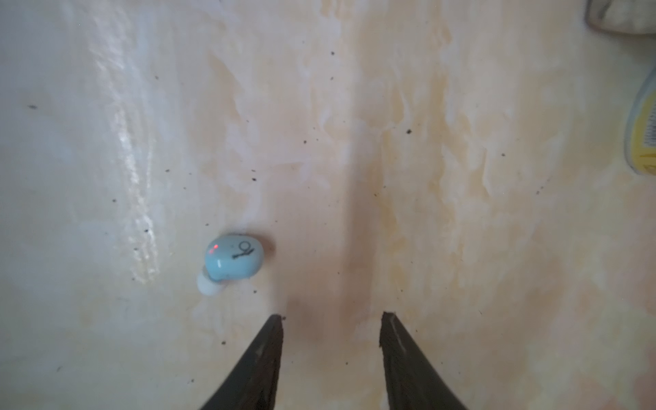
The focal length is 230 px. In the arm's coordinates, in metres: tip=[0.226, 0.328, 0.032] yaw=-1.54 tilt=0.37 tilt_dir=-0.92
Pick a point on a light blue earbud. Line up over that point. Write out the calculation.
Light blue earbud: at (232, 260)
Where the gripper would land: (318, 296)
Gap right in the image ≈ -0.036 m
Gap up in the image ≈ 0.029 m
Image right, in the arm's axes = (cos(yaw), sin(yaw)) = (cos(-1.54), sin(-1.54)) = (0.031, -1.000)
Image up, in the arm's axes = (-sin(yaw), cos(yaw)) = (1.000, 0.031)
Move = gap right × image right + gap up × image up = -0.036 × (0.031, -1.000) + 0.029 × (1.000, 0.031) = (0.028, 0.037) m
Goal = tip + move = (0.226, 0.328) + (0.028, 0.037) = (0.254, 0.365) m
Length of the move = √(0.028² + 0.037²) = 0.046 m
Lined up before the move (within 0.02 m)? 0.046 ≥ 0.02, so no
